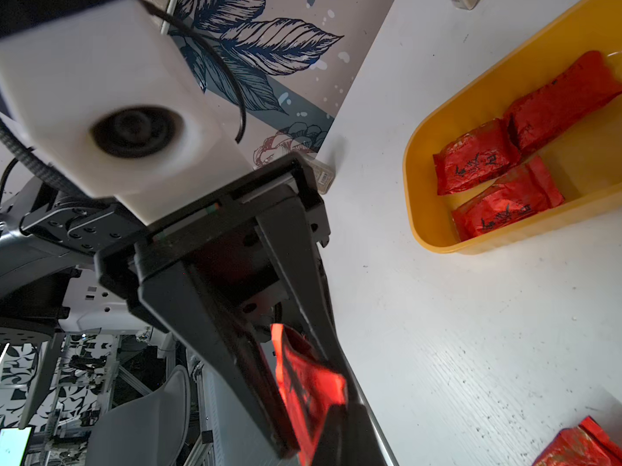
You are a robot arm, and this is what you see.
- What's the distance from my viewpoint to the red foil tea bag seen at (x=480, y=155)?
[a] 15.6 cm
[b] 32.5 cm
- b
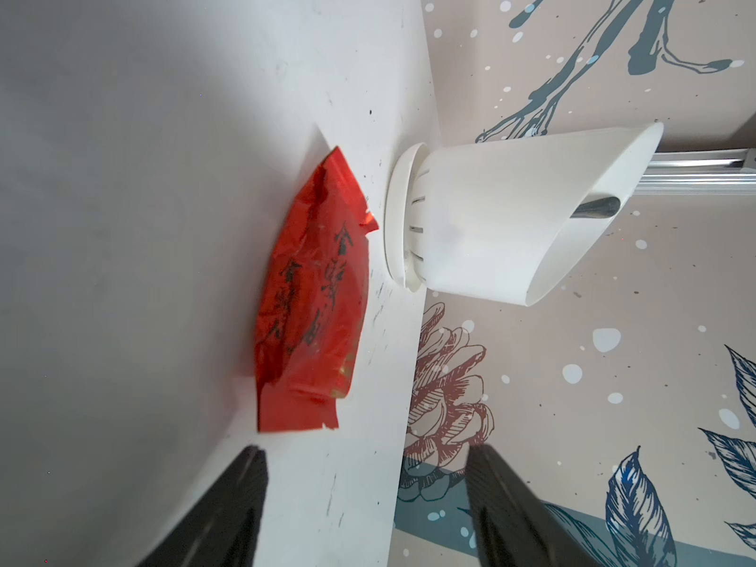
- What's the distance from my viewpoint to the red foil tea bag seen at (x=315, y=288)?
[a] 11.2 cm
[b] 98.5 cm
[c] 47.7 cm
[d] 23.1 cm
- a
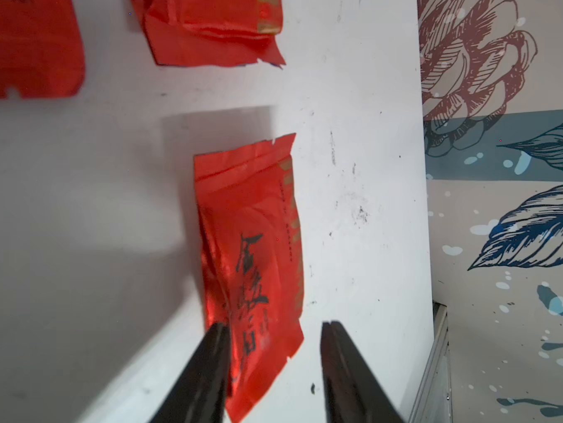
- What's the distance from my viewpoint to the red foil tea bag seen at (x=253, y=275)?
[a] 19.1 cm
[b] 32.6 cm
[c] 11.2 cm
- c
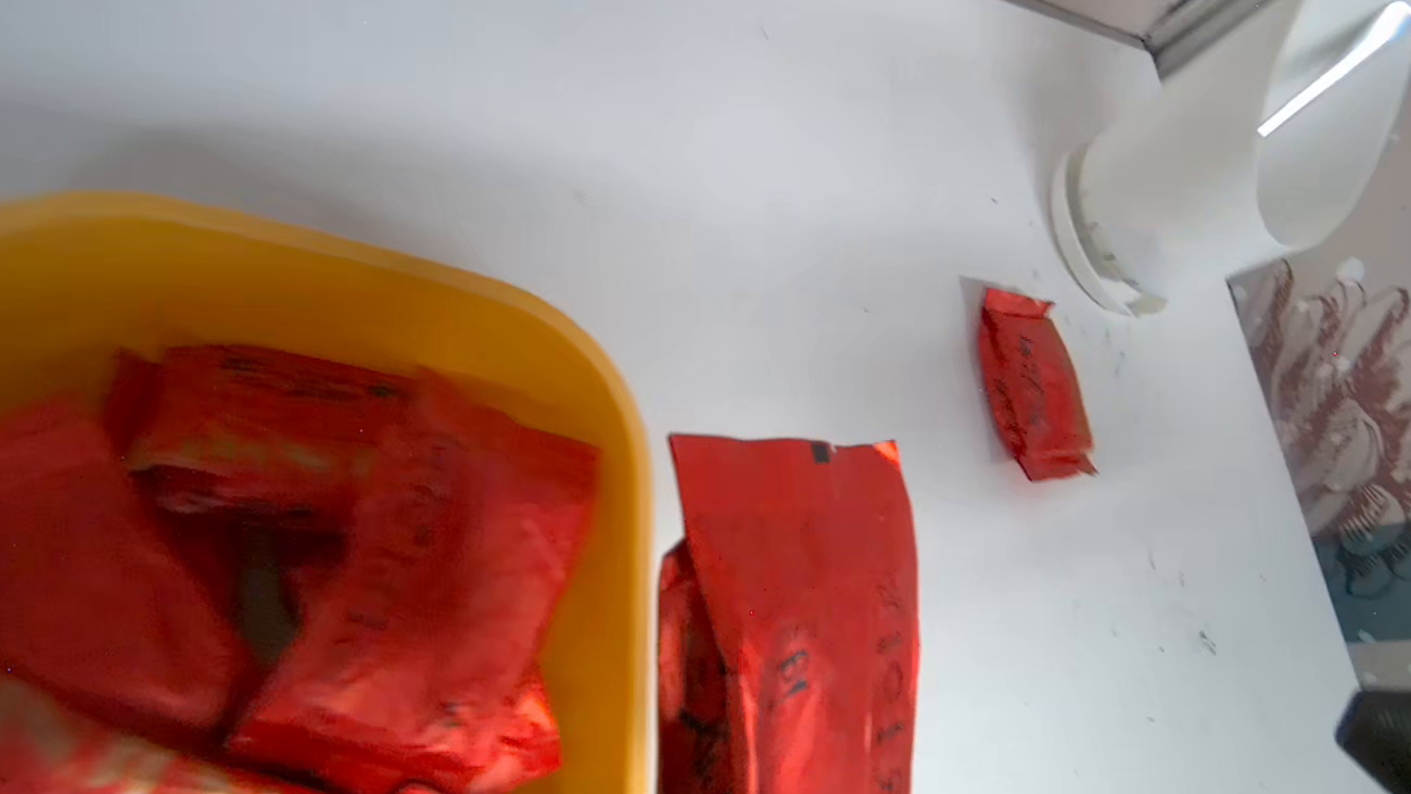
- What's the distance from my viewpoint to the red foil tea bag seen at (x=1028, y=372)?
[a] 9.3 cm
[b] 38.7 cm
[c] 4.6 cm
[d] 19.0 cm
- b
